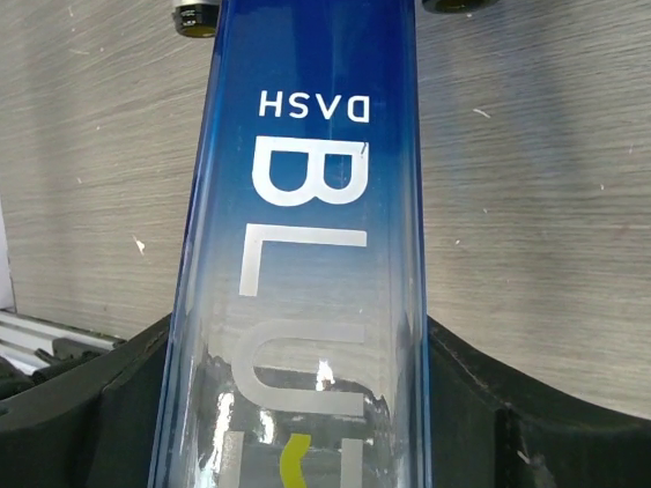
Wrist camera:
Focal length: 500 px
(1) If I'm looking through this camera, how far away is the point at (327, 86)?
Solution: It's 13.9 centimetres away.
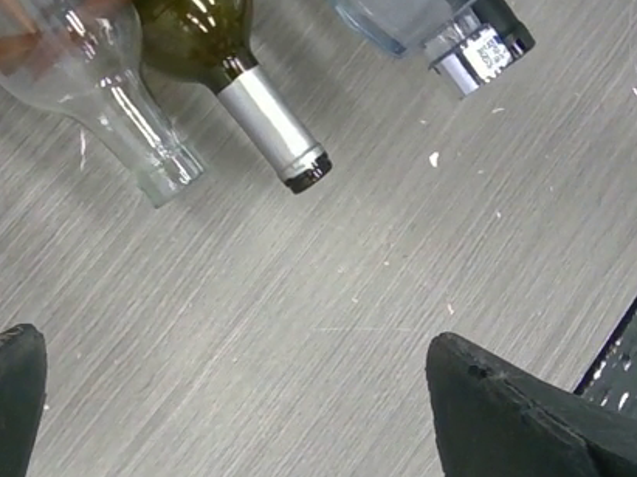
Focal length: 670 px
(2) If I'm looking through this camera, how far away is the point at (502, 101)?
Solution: It's 51.1 centimetres away.
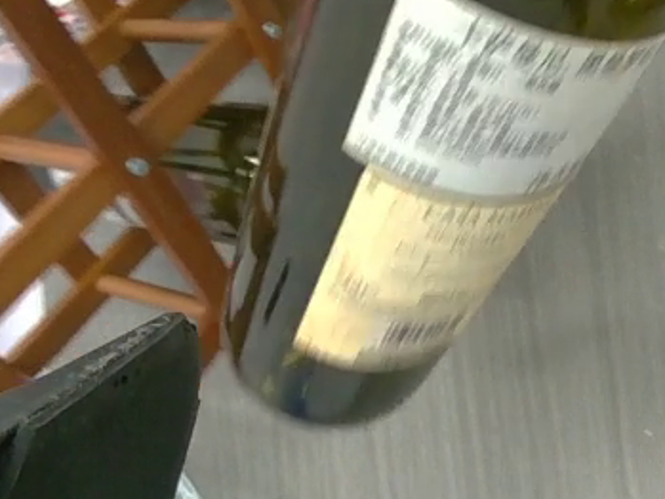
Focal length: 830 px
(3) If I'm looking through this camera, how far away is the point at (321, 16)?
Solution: It's 17.3 centimetres away.
